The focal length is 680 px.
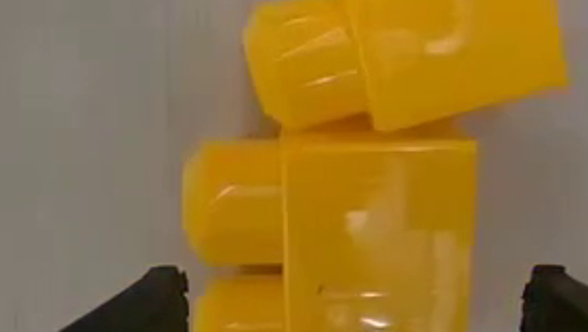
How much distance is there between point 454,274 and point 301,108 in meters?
0.045

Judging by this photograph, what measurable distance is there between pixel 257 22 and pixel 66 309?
0.292ft

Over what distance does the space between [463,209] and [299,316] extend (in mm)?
39

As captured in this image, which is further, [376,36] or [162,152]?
[162,152]

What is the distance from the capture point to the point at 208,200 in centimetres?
13.9

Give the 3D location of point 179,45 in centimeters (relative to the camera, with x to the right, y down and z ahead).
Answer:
(-2.6, -2.7, 15.4)

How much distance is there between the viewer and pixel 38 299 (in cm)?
16.9

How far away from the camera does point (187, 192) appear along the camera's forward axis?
0.143 m

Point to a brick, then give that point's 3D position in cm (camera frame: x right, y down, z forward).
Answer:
(341, 297), at (1.0, 2.7, 13.8)

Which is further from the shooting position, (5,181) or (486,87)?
(5,181)

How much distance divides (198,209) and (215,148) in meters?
0.013

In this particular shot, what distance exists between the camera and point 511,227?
0.168 metres

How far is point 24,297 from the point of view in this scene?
16.9 cm

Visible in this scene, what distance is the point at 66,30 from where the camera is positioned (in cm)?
15.2

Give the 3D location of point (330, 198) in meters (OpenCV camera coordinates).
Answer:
(0.007, 0.006, 0.133)

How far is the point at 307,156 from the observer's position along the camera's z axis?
0.132m

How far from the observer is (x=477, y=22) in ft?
0.409
